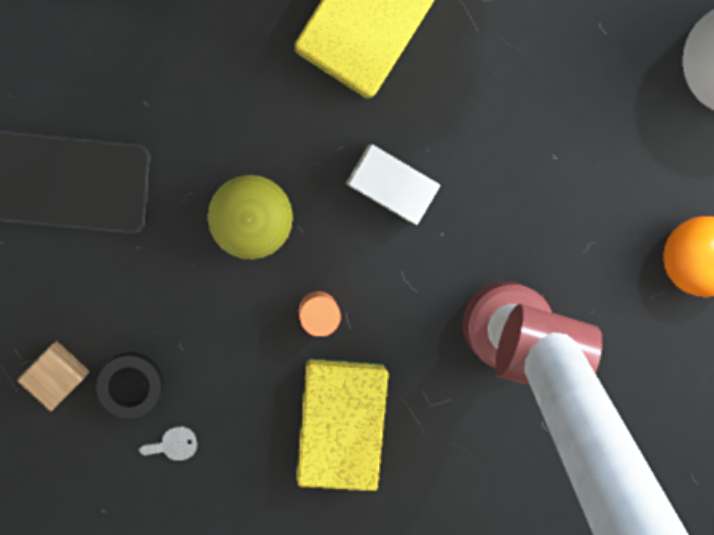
The spot at x=241, y=322 is how far from the spot at x=375, y=389?
A: 12.0cm
B: 7.0cm
Answer: A: 12.0cm
What is the depth value of the cube at x=53, y=376?
A: 178.3cm
B: 39.6cm
C: 84.0cm
D: 378.3cm
Answer: C: 84.0cm
What's the camera depth reading for the block at x=392, y=183?
A: 30.4cm
B: 42.8cm
C: 60.3cm
D: 84.8cm
Answer: D: 84.8cm
Could you work out the distance between the sponge at x=341, y=424 and the block at x=392, y=183?
A: 40.3cm
B: 4.4cm
C: 19.2cm
D: 9.2cm
Answer: C: 19.2cm
So is the sponge at x=341, y=424 further from the camera than 60cm, would you say?
A: No
B: Yes
Answer: B: Yes
Say how far the spot at x=39, y=188 is from the cube at x=53, y=376.
A: 3.0cm
B: 6.6cm
C: 31.6cm
D: 14.5cm
Answer: D: 14.5cm
How far is the spot at x=262, y=215 from where the picture was taken?
A: 81.9cm
B: 39.6cm
C: 169.6cm
Answer: A: 81.9cm
Distance, the spot at x=262, y=215 to the spot at x=684, y=515?
A: 79.5cm
B: 44.1cm
C: 24.5cm
Answer: B: 44.1cm
